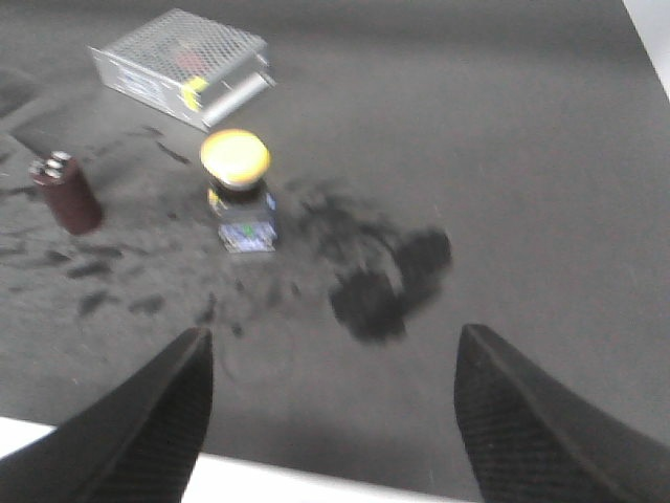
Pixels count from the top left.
Estimate depth: the spot at (x=460, y=473). 26.7 cm, roughly.
83 cm: is the spot at (x=93, y=168) farther than that from the camera? (yes/no) No.
Distance of the spot at (x=177, y=135) relative to the spot at (x=93, y=168)? I get 7.2 cm.
